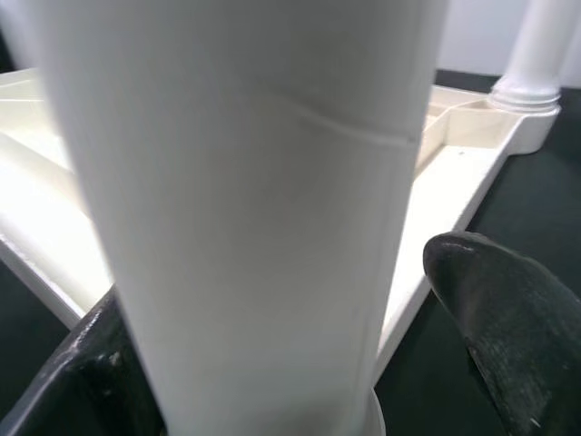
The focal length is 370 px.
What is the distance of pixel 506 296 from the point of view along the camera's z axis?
0.067 m

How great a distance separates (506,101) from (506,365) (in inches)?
11.16

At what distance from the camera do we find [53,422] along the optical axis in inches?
2.07

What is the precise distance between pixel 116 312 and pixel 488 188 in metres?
0.253

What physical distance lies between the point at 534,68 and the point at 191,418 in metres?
0.326

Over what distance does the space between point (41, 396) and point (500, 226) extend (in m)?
0.231

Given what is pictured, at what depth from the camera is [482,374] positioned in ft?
0.241

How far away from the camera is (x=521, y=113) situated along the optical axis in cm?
28.3

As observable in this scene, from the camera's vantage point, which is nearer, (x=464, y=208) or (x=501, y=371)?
(x=501, y=371)

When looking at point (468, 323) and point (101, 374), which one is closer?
point (101, 374)

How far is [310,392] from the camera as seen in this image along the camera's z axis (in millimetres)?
61

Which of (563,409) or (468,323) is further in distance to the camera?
(468,323)

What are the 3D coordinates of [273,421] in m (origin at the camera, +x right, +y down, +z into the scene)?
(-0.003, 0.035, 0.061)

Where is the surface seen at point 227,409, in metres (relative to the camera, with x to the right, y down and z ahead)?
(-0.011, 0.033, 0.060)

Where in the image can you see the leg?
[255, 182]

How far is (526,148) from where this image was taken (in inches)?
11.52

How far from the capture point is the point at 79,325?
64 mm

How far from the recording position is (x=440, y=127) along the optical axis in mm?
296
